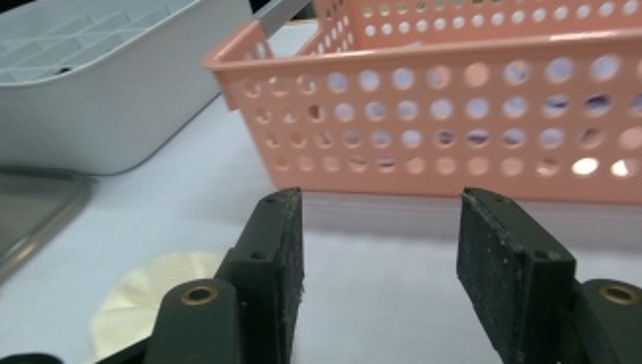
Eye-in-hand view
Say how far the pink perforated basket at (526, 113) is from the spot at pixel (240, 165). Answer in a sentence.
Measured in 3D, the distance from the pink perforated basket at (526, 113) to the spot at pixel (240, 165) is 18.6 centimeters.
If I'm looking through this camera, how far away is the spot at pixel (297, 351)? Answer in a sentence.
From where the picture was taken, the spot at pixel (297, 351) is about 16.9 centimeters away.
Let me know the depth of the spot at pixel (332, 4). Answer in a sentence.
The spot at pixel (332, 4) lies at roughly 34.2 centimeters from the camera.
